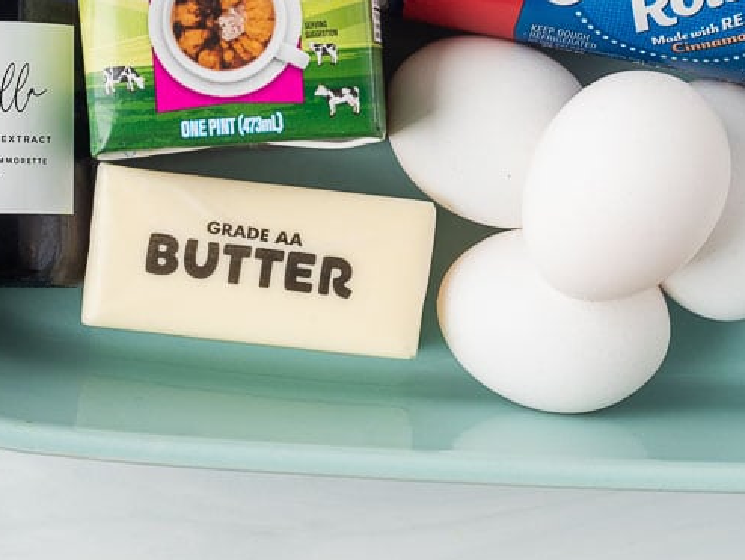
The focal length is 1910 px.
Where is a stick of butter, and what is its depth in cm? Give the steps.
Location: (258, 260)
Edge pixels: (91, 246), (424, 278)
Size in pixels = sqrt((424 - 91)^2 + (278 - 246)^2) = 335 px
Actual size: about 8.2 cm
Distance from the camera = focal length * actual size / size in pixels = 1910 * 8.2 / 335 = 46.8 cm
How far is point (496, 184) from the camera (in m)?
0.47
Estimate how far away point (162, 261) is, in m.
0.47
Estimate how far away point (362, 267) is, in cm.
47.1
